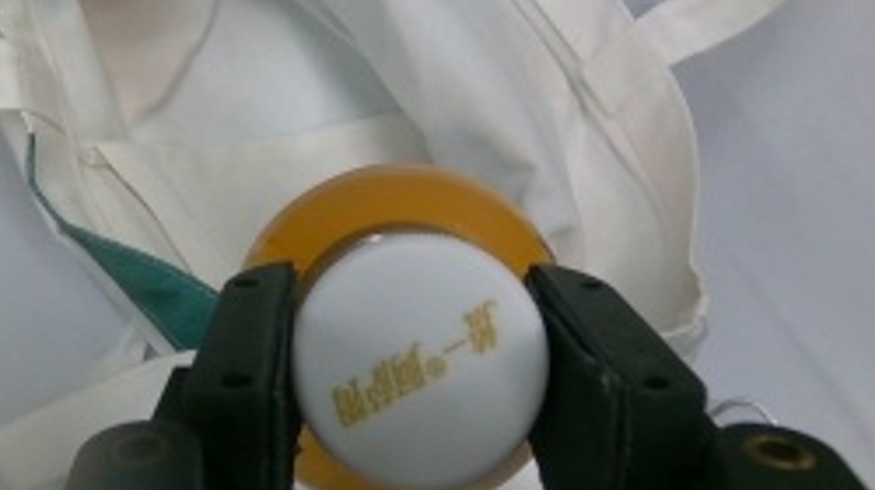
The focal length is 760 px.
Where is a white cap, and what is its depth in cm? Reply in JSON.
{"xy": [418, 337], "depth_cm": 8.8}
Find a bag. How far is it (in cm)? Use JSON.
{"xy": [253, 22], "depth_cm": 33.9}
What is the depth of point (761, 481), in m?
0.063
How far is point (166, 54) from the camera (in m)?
0.332
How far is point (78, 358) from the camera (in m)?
0.339
